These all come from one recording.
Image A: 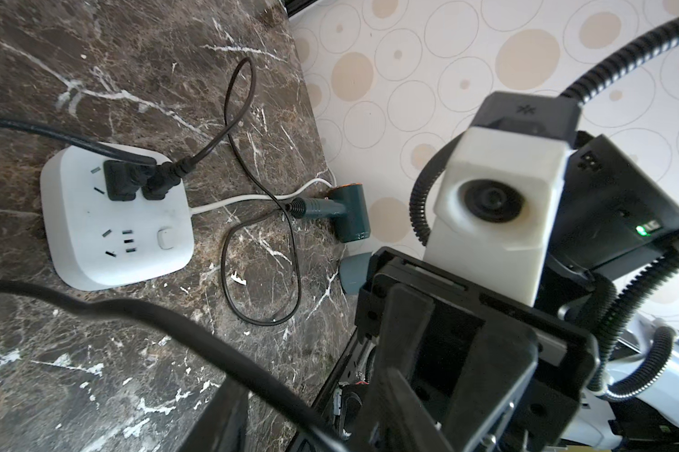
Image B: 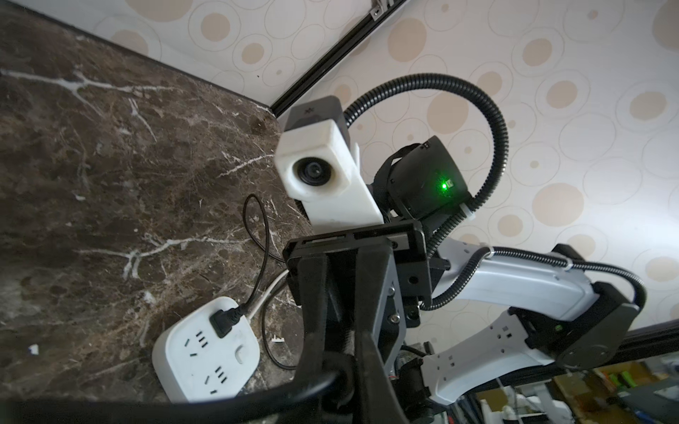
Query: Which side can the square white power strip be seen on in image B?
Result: left
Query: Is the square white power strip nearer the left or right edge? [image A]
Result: left
